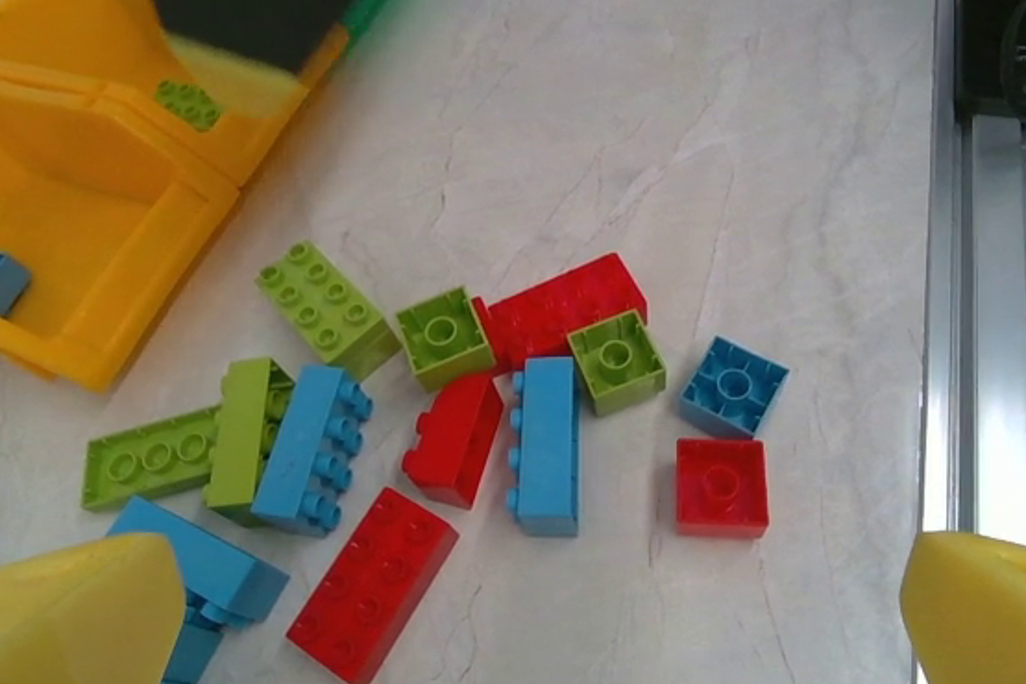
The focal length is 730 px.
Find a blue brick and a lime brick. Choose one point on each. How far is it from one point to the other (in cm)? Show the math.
Blue brick: pixel (305, 479), depth ≈ 27.8 cm
Lime brick: pixel (342, 324), depth ≈ 31.6 cm
Difference across the image ≈ 5.9 cm
Depth difference = 31.6 - 27.8 = 3.8 cm
Straight-line distance = sqrt(difference across the image^2 + depth difference^2) = sqrt(5.9^2 + 3.8^2) = 7.0 cm
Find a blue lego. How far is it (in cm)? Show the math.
Pixel: (542, 500)
Edge pixels: (543, 359), (543, 535)
Size in pixels = 535 - 359 = 176 px
Physical size ≈ 6.7 cm
Distance = focal length * physical size / size in pixels = 730 * 6.7 / 176 = 27.8 cm
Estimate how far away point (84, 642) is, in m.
0.075
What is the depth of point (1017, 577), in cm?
7.5
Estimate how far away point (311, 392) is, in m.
0.297
